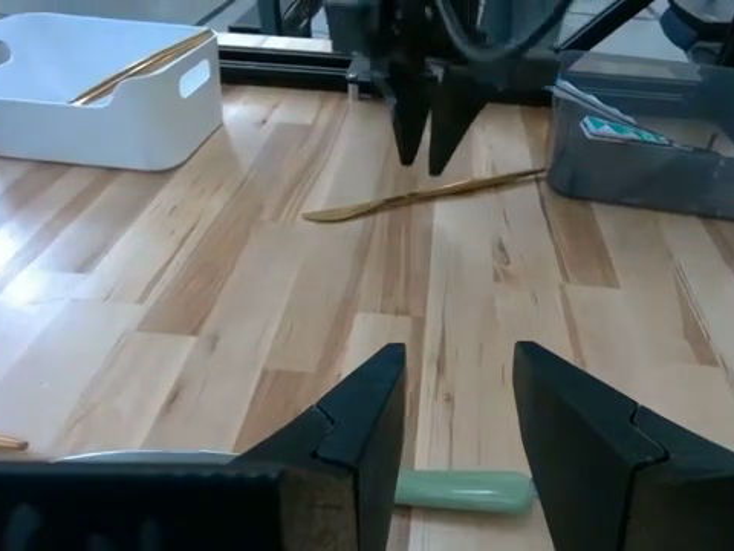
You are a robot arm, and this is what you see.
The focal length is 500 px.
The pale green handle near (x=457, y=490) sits 13.4cm from the gripper's fingertips.
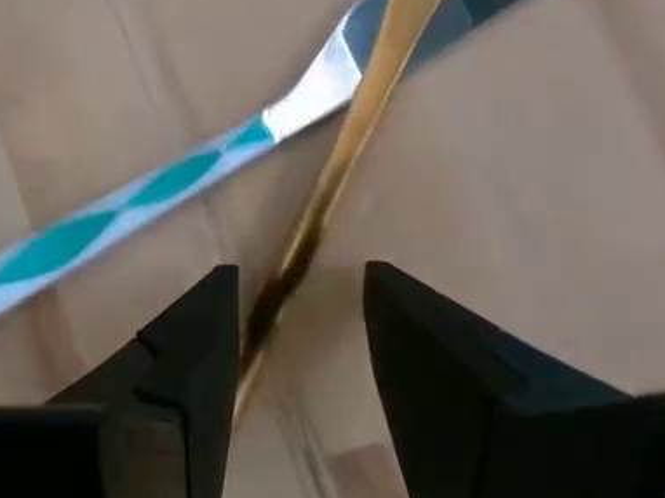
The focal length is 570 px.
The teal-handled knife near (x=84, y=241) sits 4.5cm from the gripper's fingertips.
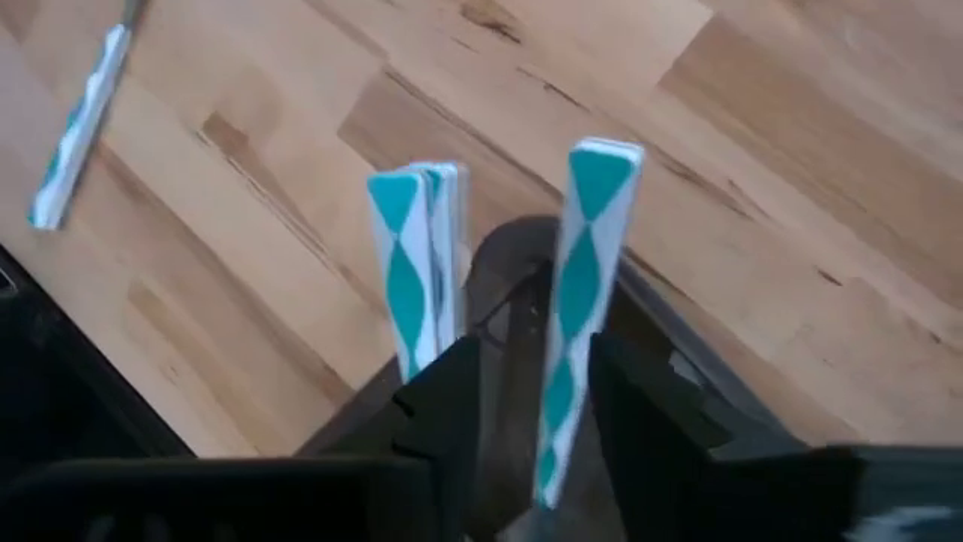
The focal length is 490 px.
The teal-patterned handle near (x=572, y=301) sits 1.6cm from the gripper's fingertips.
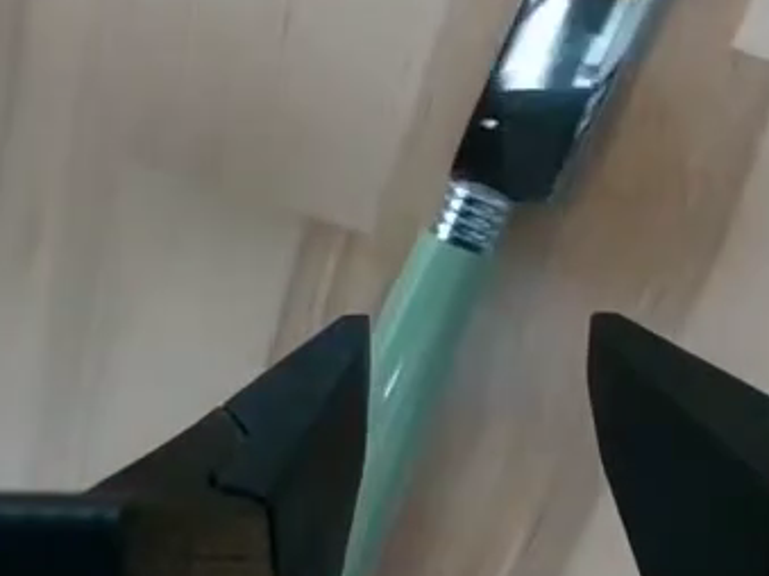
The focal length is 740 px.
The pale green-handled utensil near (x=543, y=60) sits 4.6cm from the gripper's fingertips.
